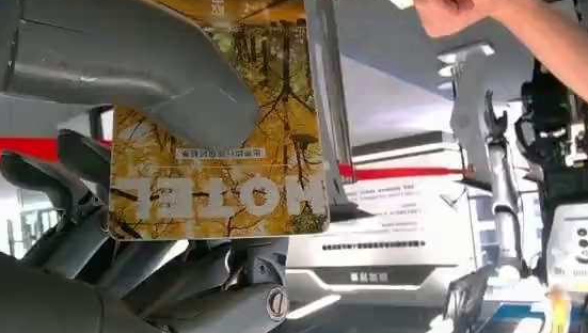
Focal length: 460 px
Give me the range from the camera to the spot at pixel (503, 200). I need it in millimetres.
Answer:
2065
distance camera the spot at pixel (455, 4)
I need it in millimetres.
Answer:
519
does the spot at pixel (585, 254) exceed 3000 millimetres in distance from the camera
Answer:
no
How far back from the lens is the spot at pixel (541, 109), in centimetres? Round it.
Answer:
200
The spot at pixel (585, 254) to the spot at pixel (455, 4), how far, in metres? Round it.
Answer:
1.64
